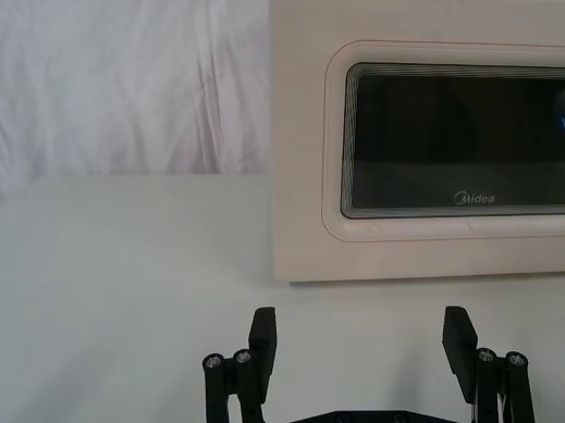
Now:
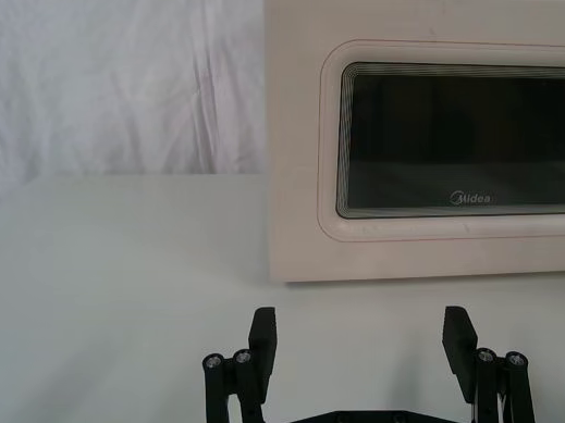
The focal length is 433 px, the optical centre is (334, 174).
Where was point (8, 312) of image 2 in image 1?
[13, 311]
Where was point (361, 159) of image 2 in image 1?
[365, 159]
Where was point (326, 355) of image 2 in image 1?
[329, 354]
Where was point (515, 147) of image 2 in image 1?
[519, 147]
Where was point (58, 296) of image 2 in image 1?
[63, 295]
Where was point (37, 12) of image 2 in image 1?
[42, 13]
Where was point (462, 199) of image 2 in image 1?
[465, 199]
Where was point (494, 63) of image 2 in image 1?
[498, 64]
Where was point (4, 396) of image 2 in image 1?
[10, 394]
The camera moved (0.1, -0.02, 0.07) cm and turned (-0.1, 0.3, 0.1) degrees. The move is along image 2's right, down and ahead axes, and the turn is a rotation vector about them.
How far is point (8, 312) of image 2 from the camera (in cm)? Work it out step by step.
Same point in image 1: (13, 311)
Lens distortion: small
Without the rotation = (13, 311) rotated by (0.1, -0.3, -0.1) degrees = (10, 311)
Disparity in x = 10 - 8 = 2 px, too small to triangulate
Depth ≈ 35.2 cm
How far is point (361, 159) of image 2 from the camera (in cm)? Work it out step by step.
Same point in image 1: (365, 159)
Lens distortion: small
Without the rotation = (365, 159) rotated by (0.1, -0.3, -0.1) degrees = (363, 158)
Disparity in x = 363 - 361 = 2 px, too small to triangulate
Depth ≈ 33.2 cm
